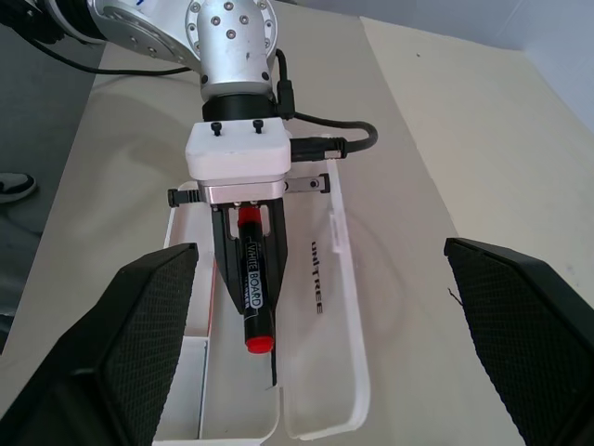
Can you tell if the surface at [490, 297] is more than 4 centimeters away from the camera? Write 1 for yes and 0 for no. 1
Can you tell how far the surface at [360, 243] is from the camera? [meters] 0.35 meters
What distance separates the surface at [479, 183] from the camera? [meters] 0.46 meters
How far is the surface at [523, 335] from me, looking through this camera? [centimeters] 7 centimeters
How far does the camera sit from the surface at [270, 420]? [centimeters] 24 centimeters
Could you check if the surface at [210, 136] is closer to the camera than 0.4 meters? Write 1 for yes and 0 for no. 1
